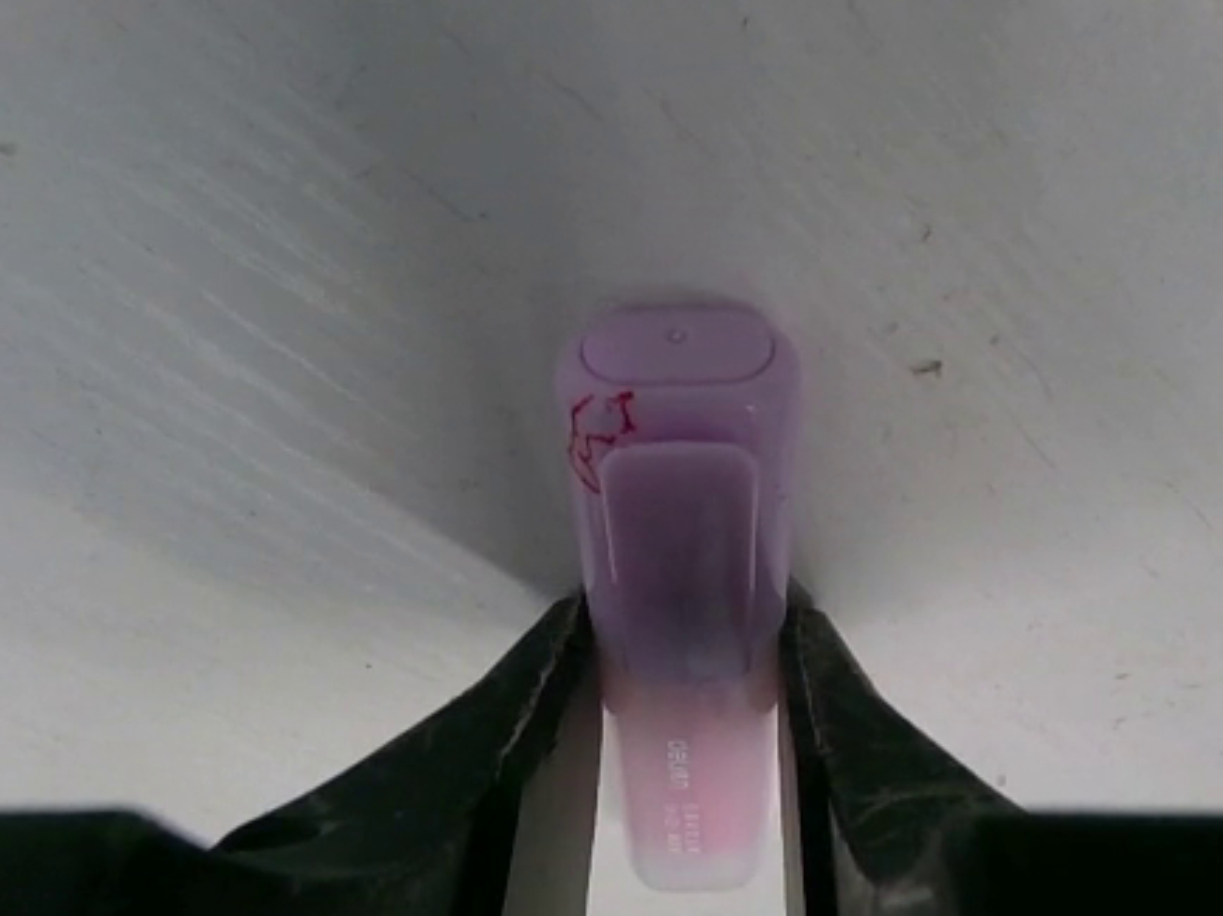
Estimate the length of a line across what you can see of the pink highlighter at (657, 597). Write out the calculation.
Physical size ≈ 2.3 cm
Endpoints: (587, 597), (784, 597)
Apparent size = 784 − 587 = 197 px
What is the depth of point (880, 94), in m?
0.093
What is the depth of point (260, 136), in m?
0.097
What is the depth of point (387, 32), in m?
0.090
